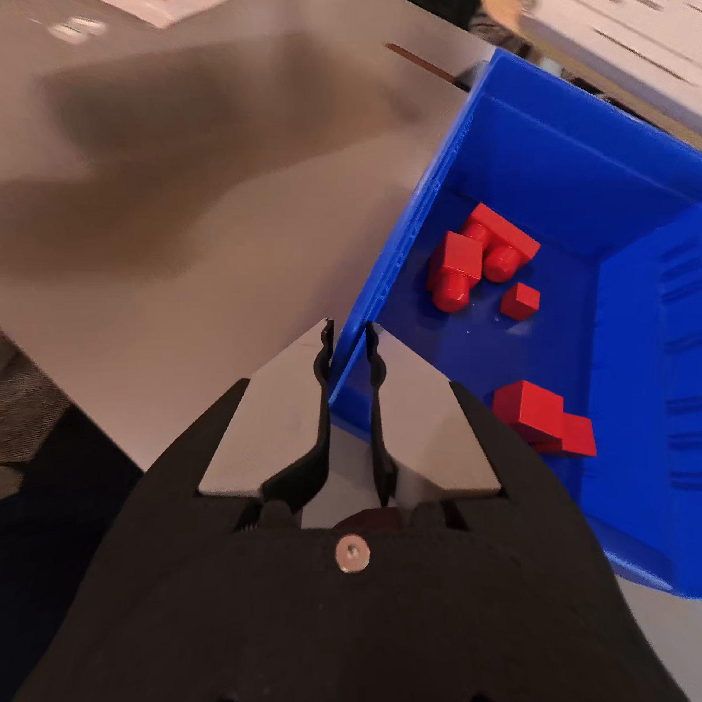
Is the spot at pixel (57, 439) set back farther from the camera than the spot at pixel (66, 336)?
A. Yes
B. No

A. Yes

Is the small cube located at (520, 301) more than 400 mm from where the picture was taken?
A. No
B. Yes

A. No

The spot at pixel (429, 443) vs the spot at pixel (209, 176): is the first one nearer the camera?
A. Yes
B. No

A. Yes

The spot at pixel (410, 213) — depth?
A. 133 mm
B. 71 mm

A. 133 mm

